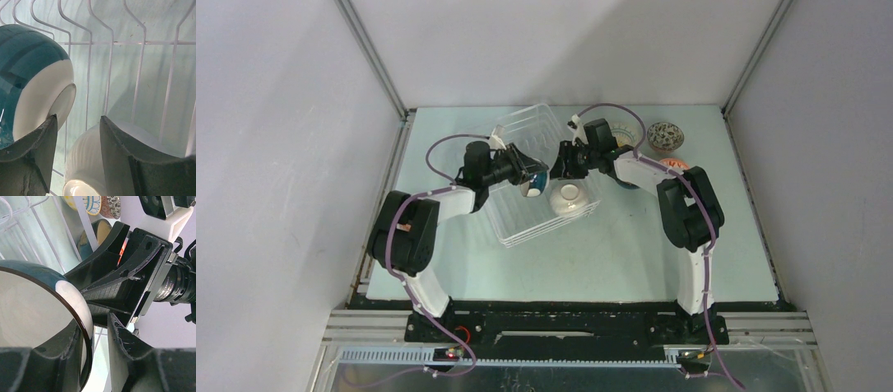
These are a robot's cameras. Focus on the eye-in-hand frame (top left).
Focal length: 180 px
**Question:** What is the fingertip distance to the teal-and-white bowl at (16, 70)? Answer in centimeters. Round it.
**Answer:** approximately 6 centimeters

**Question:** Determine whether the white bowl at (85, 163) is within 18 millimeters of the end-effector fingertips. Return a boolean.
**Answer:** false

